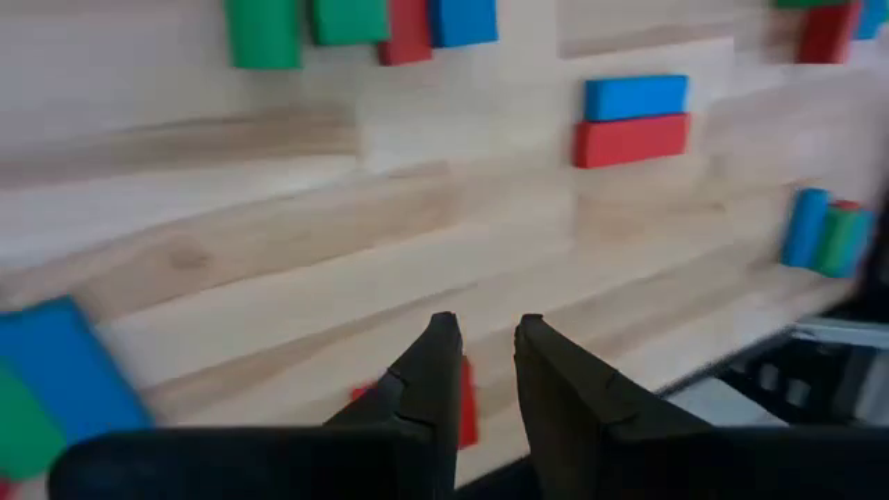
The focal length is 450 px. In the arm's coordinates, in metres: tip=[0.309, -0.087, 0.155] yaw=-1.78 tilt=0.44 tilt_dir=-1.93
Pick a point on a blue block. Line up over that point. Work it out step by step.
Blue block: at (60, 361)
Where the gripper would land: (342, 181)
Offset right in the picture ≈ -0.139 m
Offset up in the picture ≈ -0.065 m
Picture right, in the arm's axes = (cos(yaw), sin(yaw)) = (cos(-1.78), sin(-1.78)) = (-0.208, -0.978)
Picture up, in the arm's axes = (-sin(yaw), cos(yaw)) = (0.978, -0.208)
Move = offset right × picture right + offset up × picture up = -0.139 × (-0.208, -0.978) + (-0.065) × (0.978, -0.208) = (-0.035, 0.149) m
Goal = tip + move = (0.309, -0.087) + (-0.035, 0.149) = (0.274, 0.062) m
Length of the move = √((-0.035)² + 0.149²) = 0.153 m
Lined up before moving (within 0.02 m)? 0.153 ≥ 0.02, so no
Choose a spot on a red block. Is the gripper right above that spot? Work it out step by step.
Red block: at (613, 143)
Where the gripper would land: (342, 181)
Offset right in the picture ≈ 0.175 m
Offset up in the picture ≈ 0.010 m
Picture right, in the arm's axes = (cos(yaw), sin(yaw)) = (cos(-1.78), sin(-1.78)) = (-0.208, -0.978)
Picture up, in the arm's axes = (-sin(yaw), cos(yaw)) = (0.978, -0.208)
Move = offset right × picture right + offset up × picture up = 0.175 × (-0.208, -0.978) + 0.010 × (0.978, -0.208) = (-0.027, -0.173) m
Goal = tip + move = (0.309, -0.087) + (-0.027, -0.173) = (0.282, -0.260) m
Length of the move = √((-0.027)² + (-0.173)²) = 0.175 m
Lined up (within 0.02 m)? 0.175 ≥ 0.02, so no
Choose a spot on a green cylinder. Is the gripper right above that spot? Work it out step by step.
Green cylinder: at (264, 22)
Where the gripper would land: (342, 181)
Offset right in the picture ≈ -0.030 m
Offset up in the picture ≈ 0.075 m
Picture right, in the arm's axes = (cos(yaw), sin(yaw)) = (cos(-1.78), sin(-1.78)) = (-0.208, -0.978)
Picture up, in the arm's axes = (-sin(yaw), cos(yaw)) = (0.978, -0.208)
Move = offset right × picture right + offset up × picture up = -0.030 × (-0.208, -0.978) + 0.075 × (0.978, -0.208) = (0.080, 0.014) m
Goal = tip + move = (0.309, -0.087) + (0.080, 0.014) = (0.389, -0.073) m
Length of the move = √(0.080² + 0.014²) = 0.081 m
Lined up (within 0.02 m)? 0.081 ≥ 0.02, so no
